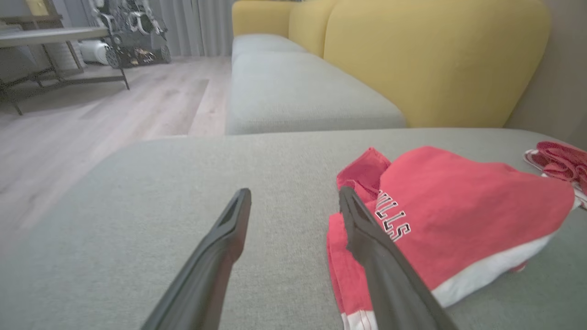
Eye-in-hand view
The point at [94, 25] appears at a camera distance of 259.4 cm.
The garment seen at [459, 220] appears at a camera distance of 20.5 cm.
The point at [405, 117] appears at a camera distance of 74.0 cm.
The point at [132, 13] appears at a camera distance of 249.1 cm.
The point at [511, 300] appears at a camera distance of 20.1 cm.
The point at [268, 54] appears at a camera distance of 129.5 cm.
